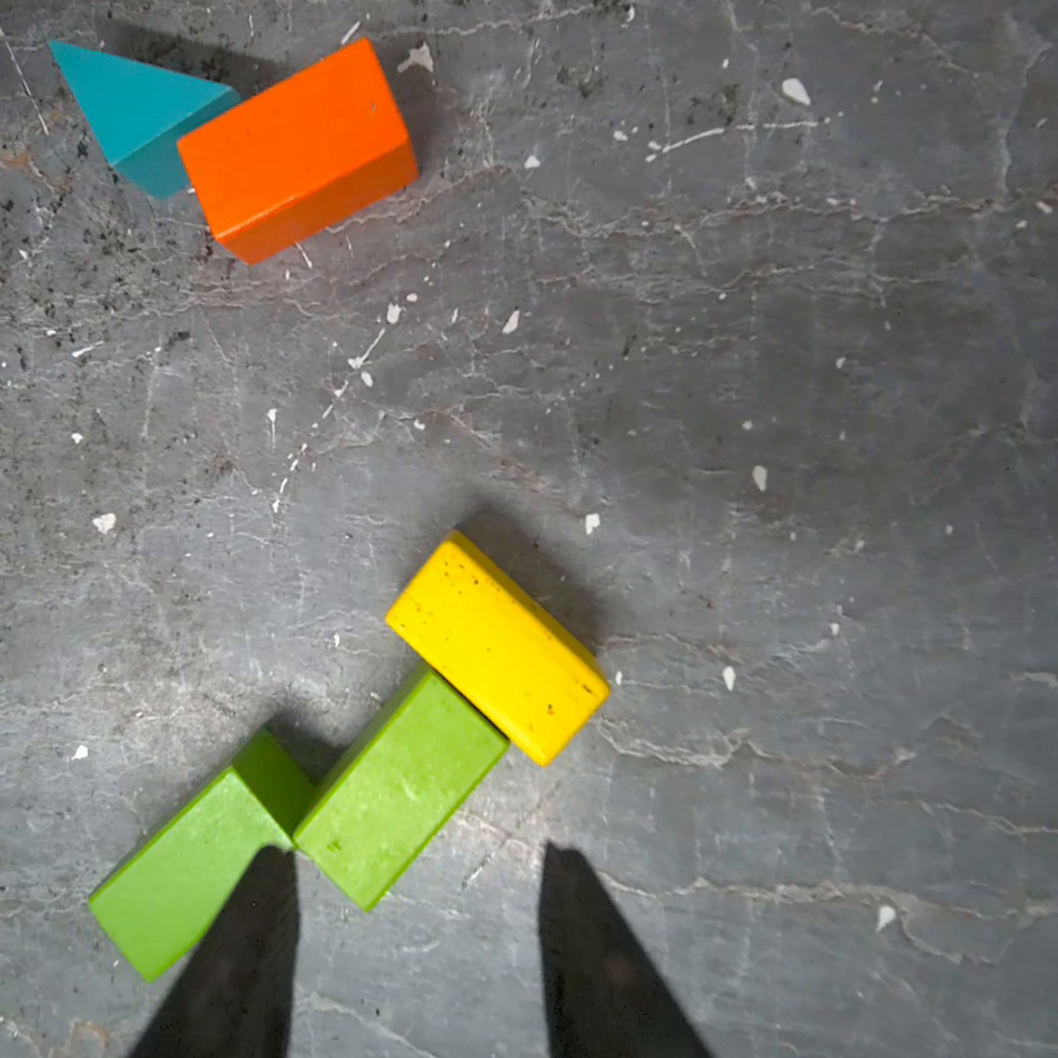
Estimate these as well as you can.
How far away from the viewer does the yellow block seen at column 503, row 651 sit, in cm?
It's 19.6cm away.
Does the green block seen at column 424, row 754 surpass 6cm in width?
No
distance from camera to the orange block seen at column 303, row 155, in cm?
It's roughly 19.5cm from the lens.
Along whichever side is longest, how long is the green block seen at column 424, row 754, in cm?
Around 6.0cm, longest side.
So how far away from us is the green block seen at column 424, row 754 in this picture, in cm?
The green block seen at column 424, row 754 sits about 19.8cm away.
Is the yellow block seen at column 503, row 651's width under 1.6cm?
No
